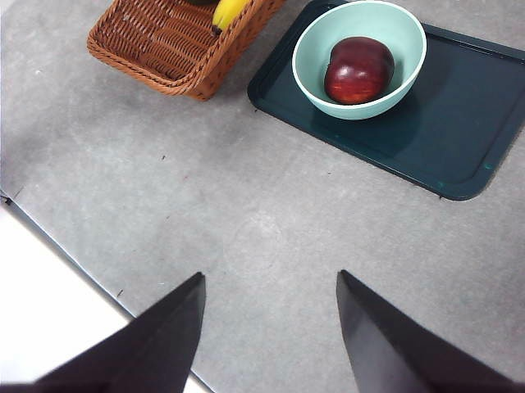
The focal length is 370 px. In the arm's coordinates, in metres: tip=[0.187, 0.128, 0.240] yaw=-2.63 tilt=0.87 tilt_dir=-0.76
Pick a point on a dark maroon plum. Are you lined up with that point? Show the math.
Dark maroon plum: pixel (358, 69)
Spot straight below the gripper: (351, 338)
Gap right in the image ≈ 0.033 m
Gap up in the image ≈ 0.222 m
Image right, in the arm's axes = (cos(yaw), sin(yaw)) = (cos(-2.63), sin(-2.63)) = (-0.872, -0.490)
Image up, in the arm's axes = (-sin(yaw), cos(yaw)) = (0.490, -0.872)
Move = gap right × image right + gap up × image up = 0.033 × (-0.872, -0.490) + 0.222 × (0.490, -0.872) = (0.080, -0.210) m
New position = tip + move = (0.187, 0.128) + (0.080, -0.210) = (0.267, -0.082) m
Length of the move = √(0.080² + (-0.210)²) = 0.225 m
Lined up (within 0.02 m)? 0.225 ≥ 0.02, so no
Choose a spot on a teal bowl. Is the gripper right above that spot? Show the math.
Teal bowl: pixel (393, 32)
Spot straight below the gripper: (351, 338)
Gap right in the image ≈ 0.069 m
Gap up in the image ≈ 0.268 m
Image right, in the arm's axes = (cos(yaw), sin(yaw)) = (cos(-2.63), sin(-2.63)) = (-0.872, -0.490)
Image up, in the arm's axes = (-sin(yaw), cos(yaw)) = (0.490, -0.872)
Move = gap right × image right + gap up × image up = 0.069 × (-0.872, -0.490) + 0.268 × (0.490, -0.872) = (0.071, -0.268) m
New position = tip + move = (0.187, 0.128) + (0.071, -0.268) = (0.258, -0.140) m
Length of the move = √(0.071² + (-0.268)²) = 0.277 m
Lined up (within 0.02 m)? 0.277 ≥ 0.02, so no
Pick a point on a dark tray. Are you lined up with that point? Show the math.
Dark tray: pixel (460, 123)
Spot straight below the gripper: (351, 338)
Gap right in the image ≈ 0.117 m
Gap up in the image ≈ 0.186 m
Image right, in the arm's axes = (cos(yaw), sin(yaw)) = (cos(-2.63), sin(-2.63)) = (-0.872, -0.490)
Image up, in the arm's axes = (-sin(yaw), cos(yaw)) = (0.490, -0.872)
Move = gap right × image right + gap up × image up = 0.117 × (-0.872, -0.490) + 0.186 × (0.490, -0.872) = (-0.011, -0.220) m
New position = tip + move = (0.187, 0.128) + (-0.011, -0.220) = (0.176, -0.092) m
Length of the move = √((-0.011)² + (-0.220)²) = 0.220 m
Lined up (within 0.02 m)? 0.220 ≥ 0.02, so no
